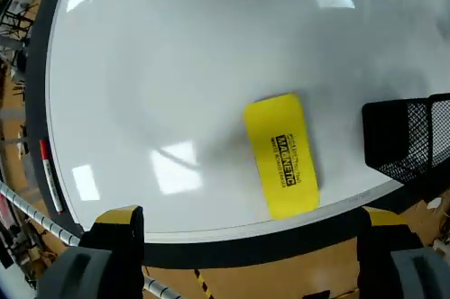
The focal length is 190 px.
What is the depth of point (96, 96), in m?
0.179
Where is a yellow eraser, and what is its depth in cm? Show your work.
Location: (275, 120)
Edge pixels: (257, 163), (309, 149)
Span in the image = √((309 - 257)² + (163 - 149)²) = 54 px
Real span ≈ 4.7 cm
Depth = focal length × real span / span in the image = 190 × 4.7 / 54 = 16.5 cm
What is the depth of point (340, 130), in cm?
18.3
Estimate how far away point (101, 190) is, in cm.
18.7
